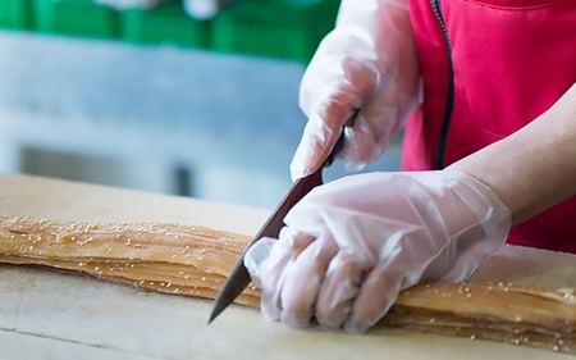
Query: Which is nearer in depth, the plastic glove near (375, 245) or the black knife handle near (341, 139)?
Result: The plastic glove
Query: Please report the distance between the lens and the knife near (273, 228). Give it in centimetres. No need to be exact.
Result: Roughly 74 cm
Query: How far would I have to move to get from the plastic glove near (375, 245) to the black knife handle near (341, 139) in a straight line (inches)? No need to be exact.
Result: Roughly 8 in
